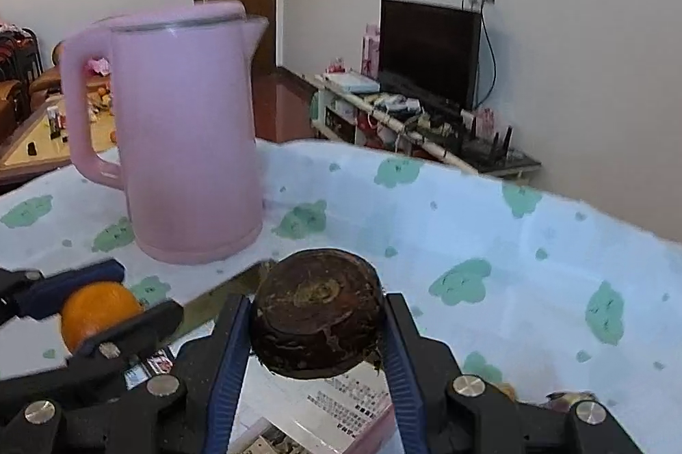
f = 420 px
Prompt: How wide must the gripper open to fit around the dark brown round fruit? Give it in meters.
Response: 0.035

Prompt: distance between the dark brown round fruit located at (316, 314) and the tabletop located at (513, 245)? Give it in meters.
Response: 0.325

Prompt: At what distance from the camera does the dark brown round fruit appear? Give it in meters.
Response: 0.105

